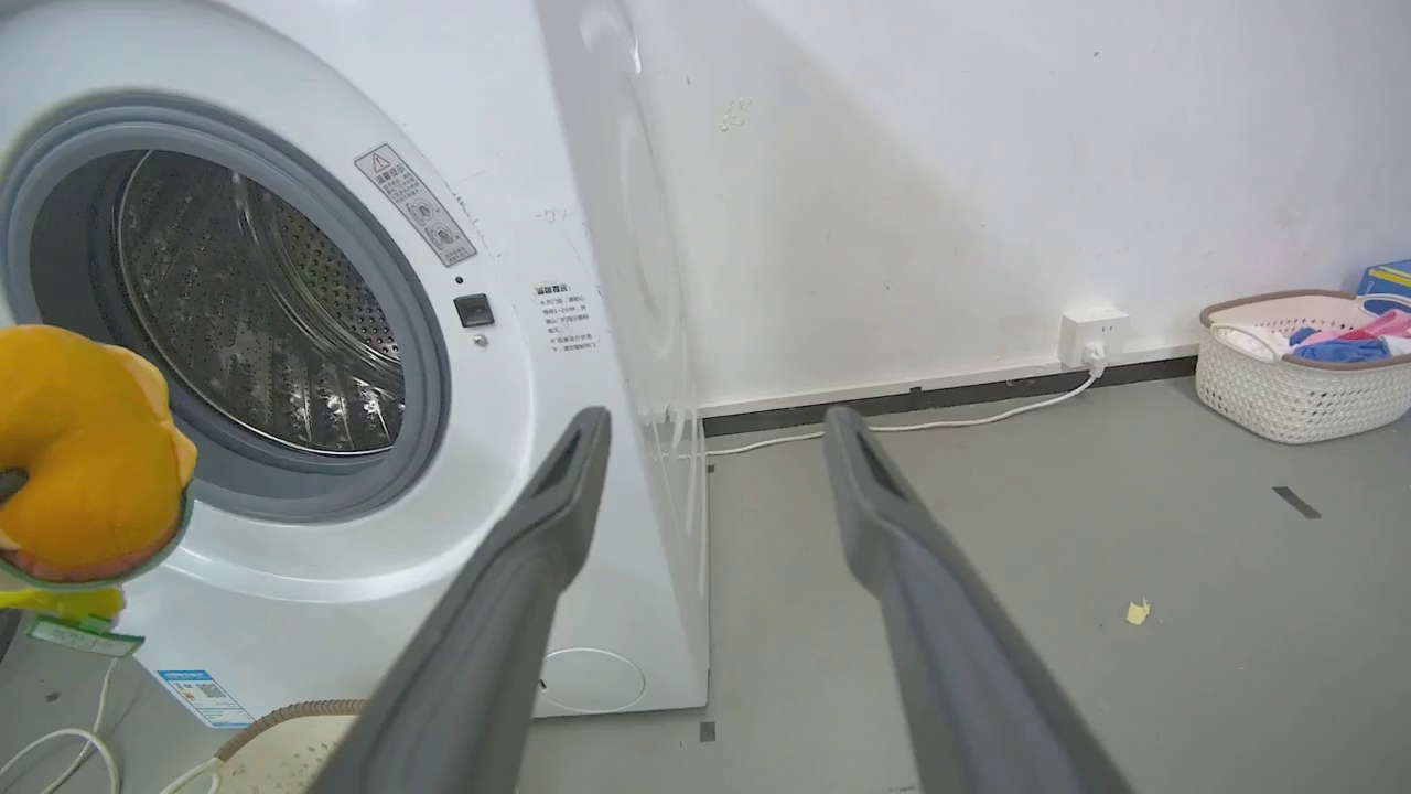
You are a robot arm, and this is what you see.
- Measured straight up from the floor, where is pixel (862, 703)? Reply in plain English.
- It's 0.0 centimetres up.
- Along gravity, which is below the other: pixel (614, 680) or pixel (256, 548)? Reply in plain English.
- Pixel (614, 680) is lower.
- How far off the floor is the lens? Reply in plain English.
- It's 59.3 centimetres up.
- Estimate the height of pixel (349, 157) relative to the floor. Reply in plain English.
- Its height is 58.9 centimetres.
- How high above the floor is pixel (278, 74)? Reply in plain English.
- It's 64.0 centimetres up.
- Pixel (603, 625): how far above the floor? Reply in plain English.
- It's 17.6 centimetres up.
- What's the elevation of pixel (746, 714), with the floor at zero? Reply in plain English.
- Its height is 0.0 centimetres.
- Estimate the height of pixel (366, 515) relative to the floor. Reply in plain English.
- It's 31.6 centimetres up.
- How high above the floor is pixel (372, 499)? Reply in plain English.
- It's 33.5 centimetres up.
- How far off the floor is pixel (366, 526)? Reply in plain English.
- Its height is 30.5 centimetres.
